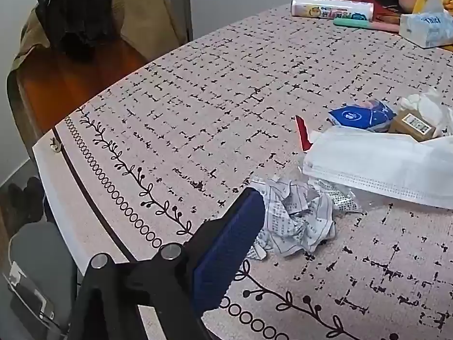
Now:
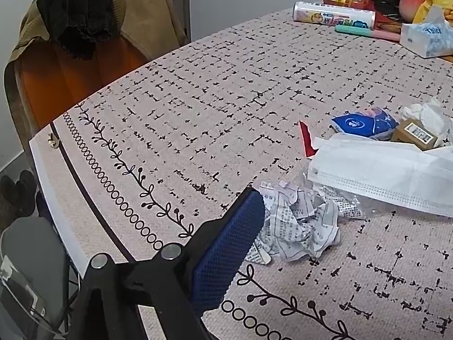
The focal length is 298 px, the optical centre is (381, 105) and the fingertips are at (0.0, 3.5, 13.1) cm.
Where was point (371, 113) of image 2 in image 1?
[368, 105]
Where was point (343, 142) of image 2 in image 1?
[338, 135]
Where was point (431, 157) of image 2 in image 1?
[428, 148]
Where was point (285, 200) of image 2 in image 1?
[277, 194]
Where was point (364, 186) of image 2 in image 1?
[360, 179]
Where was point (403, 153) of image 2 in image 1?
[400, 144]
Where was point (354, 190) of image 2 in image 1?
[349, 183]
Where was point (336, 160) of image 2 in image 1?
[331, 153]
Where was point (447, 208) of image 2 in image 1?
[446, 200]
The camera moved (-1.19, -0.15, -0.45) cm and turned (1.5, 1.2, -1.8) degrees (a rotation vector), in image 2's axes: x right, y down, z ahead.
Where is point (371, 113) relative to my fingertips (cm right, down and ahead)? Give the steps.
In image 1: (368, 105)
Lens distortion: small
Without the rotation = (368, 105) rotated by (-1.5, -1.2, 1.8) degrees = (362, 112)
Parallax in x = 362 - 371 = -9 px, too small to triangulate
Depth by eye ≈ 39.1 cm
Right of the camera = (x - centre x) × depth / focal length = (371 - 381) × 39.1 / 298 = -1.3 cm
Down from the camera = (y - centre y) × depth / focal length = (113 - 105) × 39.1 / 298 = 1.0 cm
From the fingertips = (right, down, depth) - fingertips = (-1.3, 1.0, 39.1) - (0.0, 3.5, 13.1) = (-1.3, -2.5, 26.0) cm
Would closing now pinch that exact spot? no
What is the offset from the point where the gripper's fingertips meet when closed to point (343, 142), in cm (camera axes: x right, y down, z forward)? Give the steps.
In image 1: (338, 135)
Lens distortion: small
Without the rotation = (338, 135) rotated by (-1.5, -1.2, 1.8) degrees = (330, 142)
Parallax in x = 330 - 343 = -13 px
Pixels from centre = 330 - 381 = -51 px
Depth = (focal length × move right - pixels from centre × move ahead) / parallax = (298 × (-1.19) - (-51) × (-0.45)) / (-13) = (-354.62 - 22.95) / (-13) = -377.57 / (-13) = 29.0 cm
Right of the camera = (x - centre x) × depth / focal length = (343 - 381) × 29.0 / 298 = -3.7 cm
Down from the camera = (y - centre y) × depth / focal length = (142 - 105) × 29.0 / 298 = 3.6 cm
From the fingertips = (right, down, depth) - fingertips = (-3.7, 3.6, 29.0) - (0.0, 3.5, 13.1) = (-3.7, 0.1, 15.9) cm
Would closing now pinch that exact spot? no
